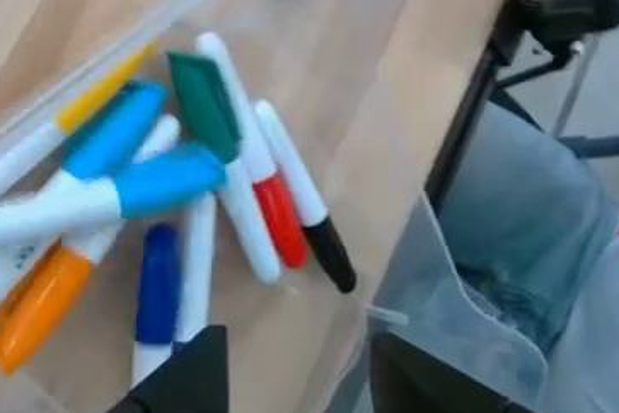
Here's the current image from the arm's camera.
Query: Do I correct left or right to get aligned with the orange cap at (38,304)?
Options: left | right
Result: left
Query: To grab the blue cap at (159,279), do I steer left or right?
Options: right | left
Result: left
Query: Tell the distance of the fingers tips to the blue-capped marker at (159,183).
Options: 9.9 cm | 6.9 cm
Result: 6.9 cm
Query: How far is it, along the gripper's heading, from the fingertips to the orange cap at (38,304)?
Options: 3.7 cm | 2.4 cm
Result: 3.7 cm
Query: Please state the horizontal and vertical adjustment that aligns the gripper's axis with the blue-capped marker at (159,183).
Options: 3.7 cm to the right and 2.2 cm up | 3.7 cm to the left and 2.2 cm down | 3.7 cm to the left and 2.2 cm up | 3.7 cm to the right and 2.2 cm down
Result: 3.7 cm to the left and 2.2 cm up
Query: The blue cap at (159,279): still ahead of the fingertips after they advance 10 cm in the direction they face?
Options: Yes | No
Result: No
